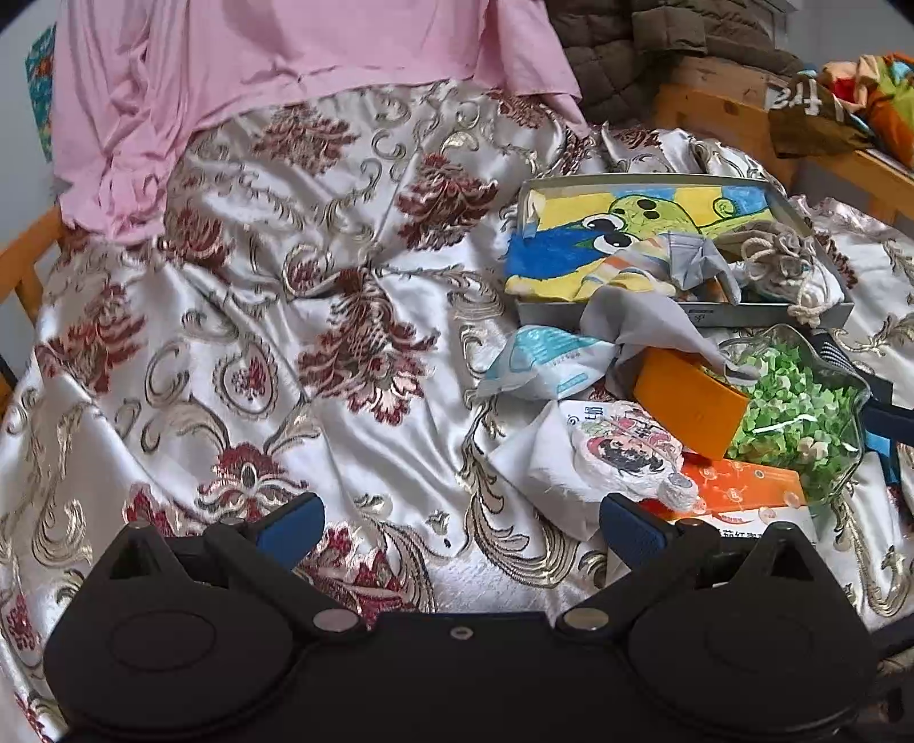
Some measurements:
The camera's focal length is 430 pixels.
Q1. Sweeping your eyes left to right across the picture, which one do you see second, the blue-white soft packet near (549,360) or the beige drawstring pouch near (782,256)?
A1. the beige drawstring pouch

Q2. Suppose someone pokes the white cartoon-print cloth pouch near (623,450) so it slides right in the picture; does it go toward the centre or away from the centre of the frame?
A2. away from the centre

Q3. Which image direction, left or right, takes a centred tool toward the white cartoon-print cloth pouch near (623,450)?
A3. right

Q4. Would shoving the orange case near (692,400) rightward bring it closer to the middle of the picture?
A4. no

